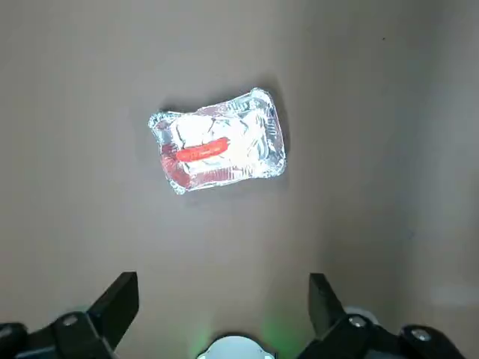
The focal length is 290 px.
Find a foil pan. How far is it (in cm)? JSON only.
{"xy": [228, 142], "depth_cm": 55.2}
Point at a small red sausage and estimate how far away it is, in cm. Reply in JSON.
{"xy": [193, 153], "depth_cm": 55.6}
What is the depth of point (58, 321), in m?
0.095
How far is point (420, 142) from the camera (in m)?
0.552
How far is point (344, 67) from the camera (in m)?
0.518
